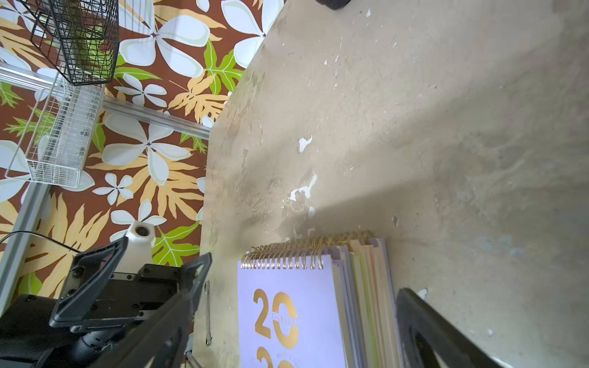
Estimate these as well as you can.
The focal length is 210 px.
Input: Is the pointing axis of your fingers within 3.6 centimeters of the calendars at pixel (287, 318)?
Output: No.
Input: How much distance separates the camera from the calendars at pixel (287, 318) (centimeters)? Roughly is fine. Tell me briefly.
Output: 16 centimeters, roughly.
